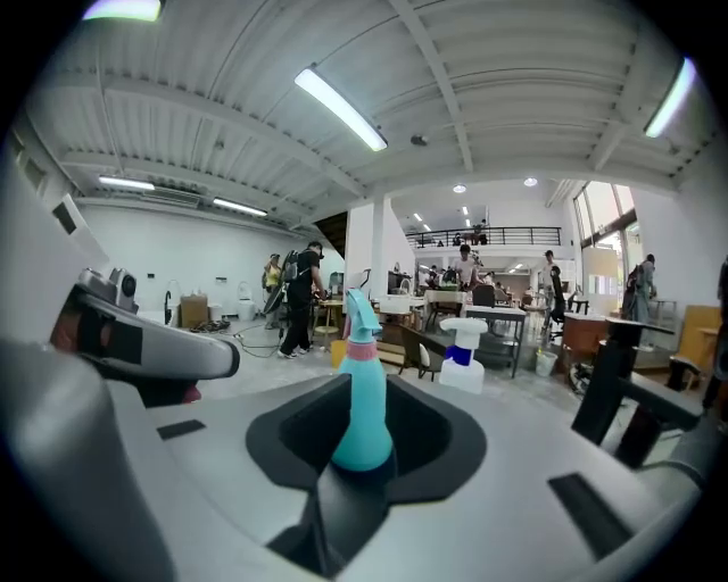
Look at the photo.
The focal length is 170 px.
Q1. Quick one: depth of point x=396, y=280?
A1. The depth is 12.0 feet.

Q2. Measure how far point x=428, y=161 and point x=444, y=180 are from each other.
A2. Estimated: 1.2 feet.

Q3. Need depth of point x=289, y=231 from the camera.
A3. It's 15.9 feet away.

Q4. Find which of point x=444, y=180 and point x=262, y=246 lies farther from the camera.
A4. It's point x=262, y=246.

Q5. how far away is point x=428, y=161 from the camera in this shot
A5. 7.1 feet or so.

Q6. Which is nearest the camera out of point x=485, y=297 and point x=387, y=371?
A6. Going with point x=387, y=371.

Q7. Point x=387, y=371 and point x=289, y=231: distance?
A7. Just about 15.6 feet.

